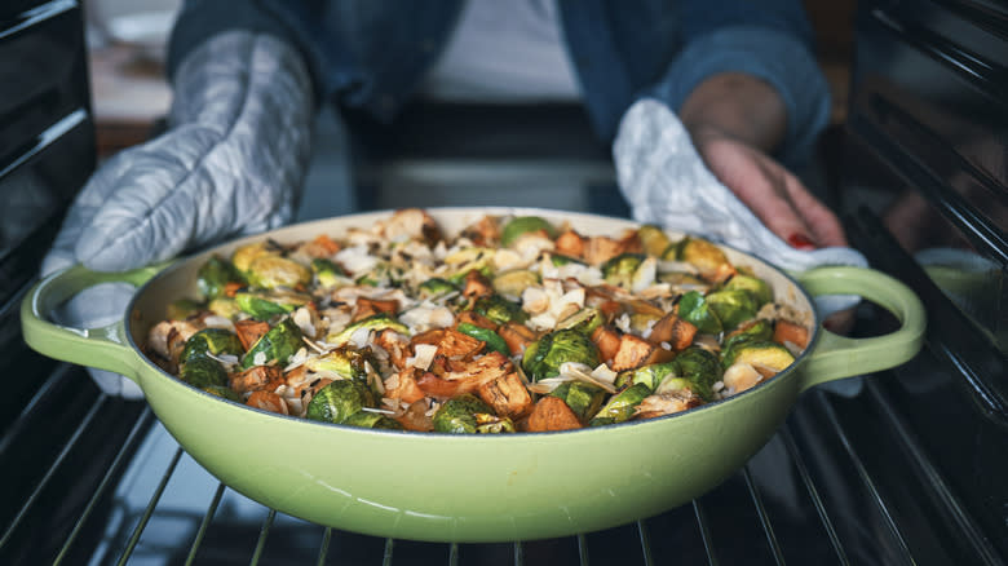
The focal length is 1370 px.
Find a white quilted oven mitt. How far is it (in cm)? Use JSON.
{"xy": [703, 197], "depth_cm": 68.7}
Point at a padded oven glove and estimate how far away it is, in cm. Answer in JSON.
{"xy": [193, 173], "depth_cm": 66.0}
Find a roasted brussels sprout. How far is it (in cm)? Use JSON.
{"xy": [469, 418], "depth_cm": 48.0}
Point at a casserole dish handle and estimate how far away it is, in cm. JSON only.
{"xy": [80, 339], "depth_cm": 52.4}
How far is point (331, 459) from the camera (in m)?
0.458
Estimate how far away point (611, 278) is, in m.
0.621
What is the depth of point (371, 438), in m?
0.446
